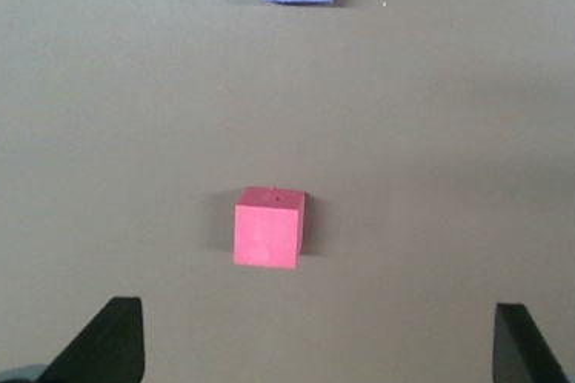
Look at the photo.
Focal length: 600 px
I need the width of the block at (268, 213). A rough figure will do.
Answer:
~63 mm
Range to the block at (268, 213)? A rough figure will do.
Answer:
~562 mm
